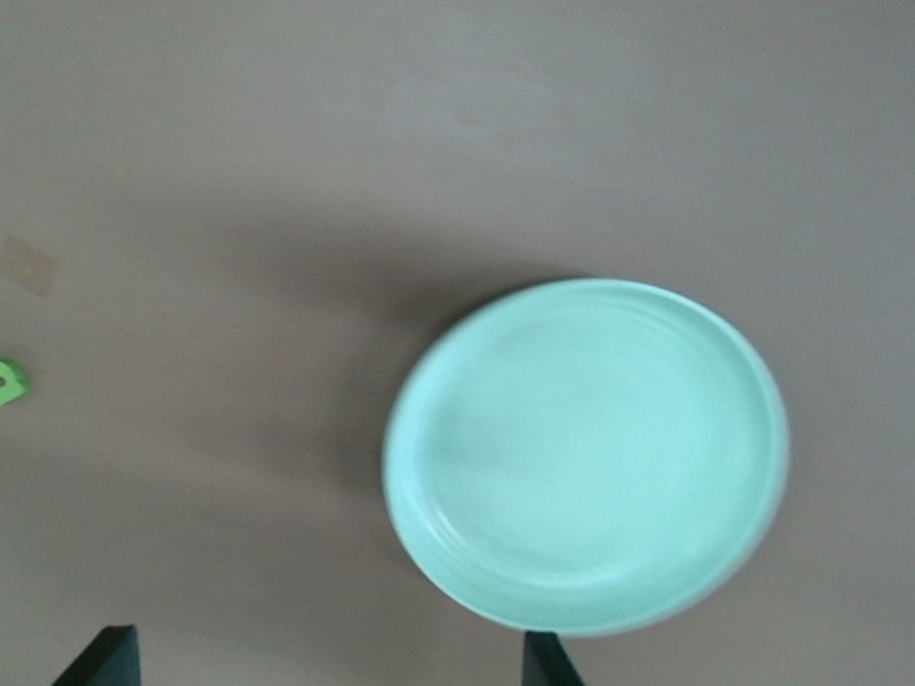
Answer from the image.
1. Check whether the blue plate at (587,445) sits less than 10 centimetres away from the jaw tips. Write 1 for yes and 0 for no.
0
